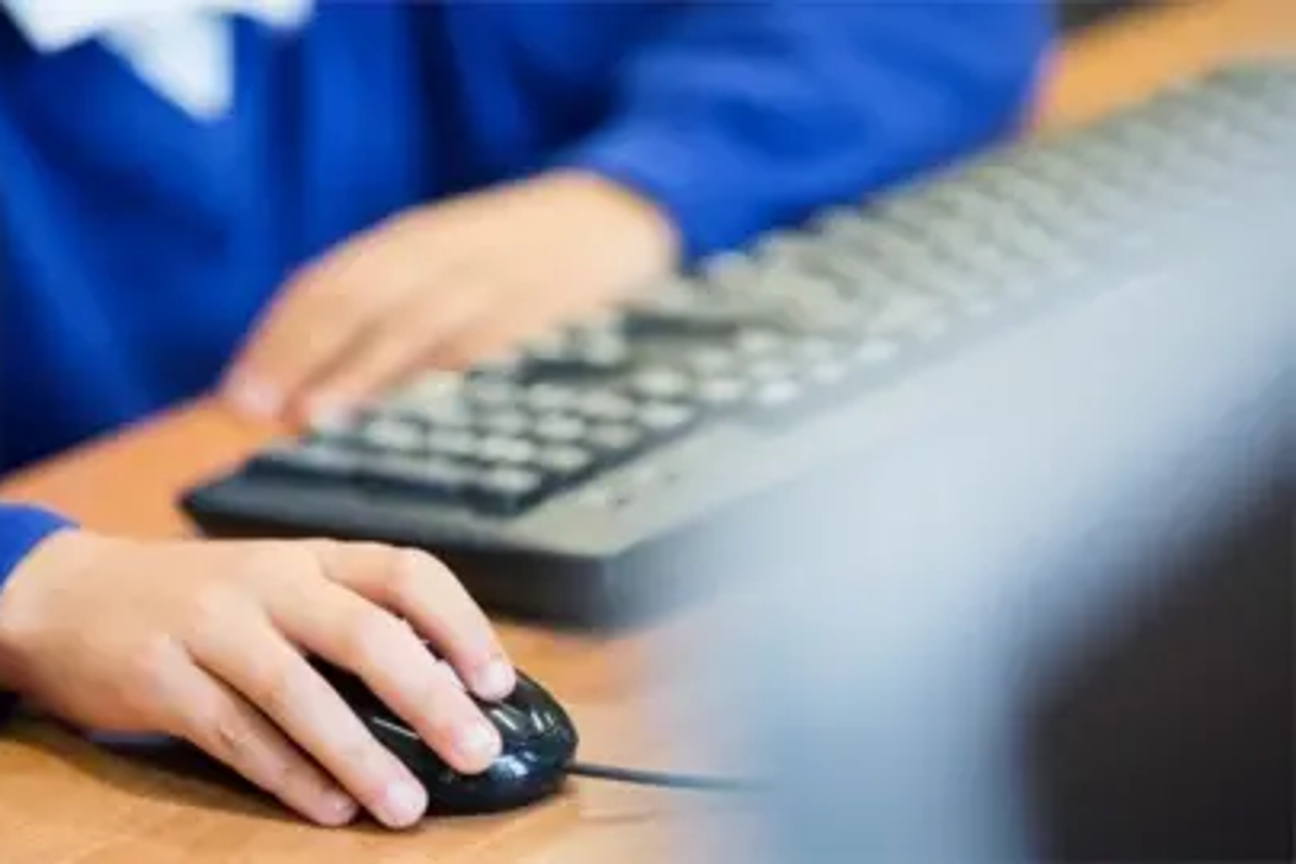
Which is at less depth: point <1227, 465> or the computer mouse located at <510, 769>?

Point <1227, 465>.

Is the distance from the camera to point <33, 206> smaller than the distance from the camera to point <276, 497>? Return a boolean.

False

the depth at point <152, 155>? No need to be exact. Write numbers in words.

Five feet.

